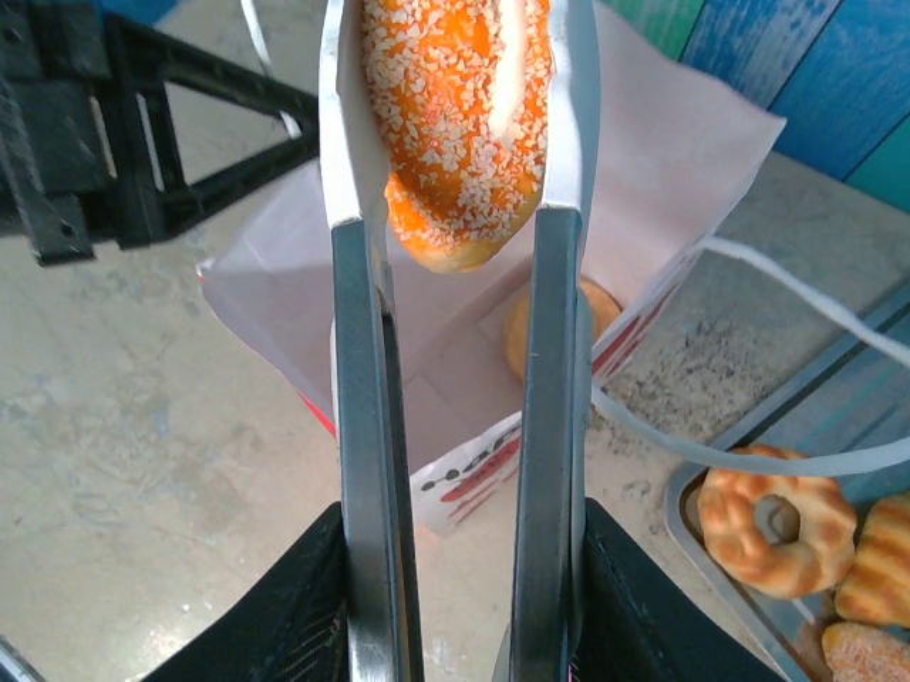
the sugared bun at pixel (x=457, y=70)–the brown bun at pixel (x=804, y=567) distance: 405mm.
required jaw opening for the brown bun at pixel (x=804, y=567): 99mm.
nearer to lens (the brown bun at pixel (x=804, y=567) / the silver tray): The brown bun.
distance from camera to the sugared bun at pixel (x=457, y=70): 128mm.
